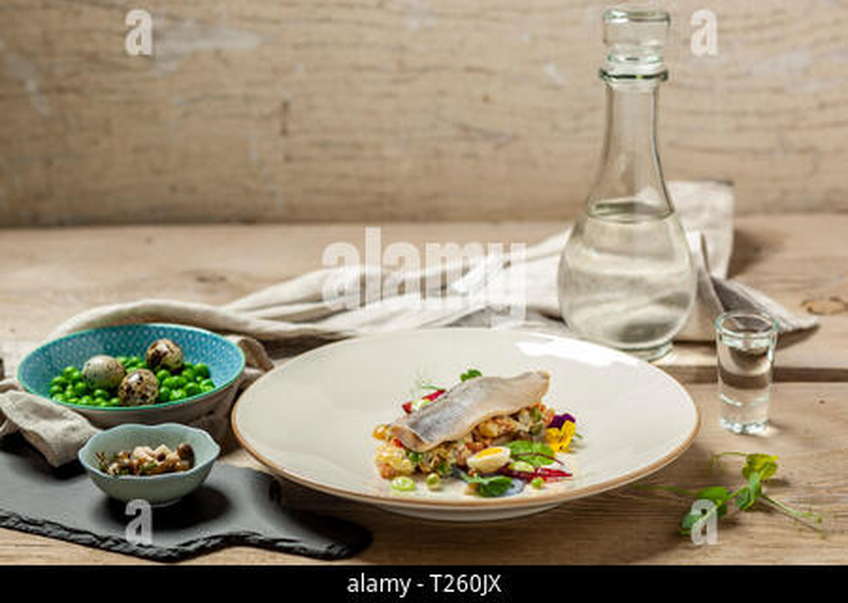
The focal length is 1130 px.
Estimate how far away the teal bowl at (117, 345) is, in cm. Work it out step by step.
Edges: (18, 381), (245, 368)
Physical size: about 22.9 cm
Apparent size = sqrt((245 - 18)^2 + (381 - 368)^2) = 227 px
Distance from the camera = focal length * physical size / apparent size = 1130 * 22.9 / 227 = 114.0 cm
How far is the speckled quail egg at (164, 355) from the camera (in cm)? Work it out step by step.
Edges: (145, 355), (184, 355)
Physical size: about 3.9 cm
Apparent size = 184 - 145 = 39 px
Distance from the camera = focal length * physical size / apparent size = 1130 * 3.9 / 39 = 113.0 cm
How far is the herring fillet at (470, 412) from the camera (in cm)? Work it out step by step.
Edges: (397, 439), (547, 373)
Physical size: about 13.8 cm
Apparent size = sqrt((547 - 397)^2 + (439 - 373)^2) = 164 px
Distance from the camera = focal length * physical size / apparent size = 1130 * 13.8 / 164 = 95.1 cm
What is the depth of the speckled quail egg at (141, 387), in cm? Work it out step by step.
Edges: (118, 388), (159, 388)
Physical size: about 3.7 cm
Apparent size = 159 - 118 = 41 px
Distance from the camera = focal length * physical size / apparent size = 1130 * 3.7 / 41 = 102.0 cm
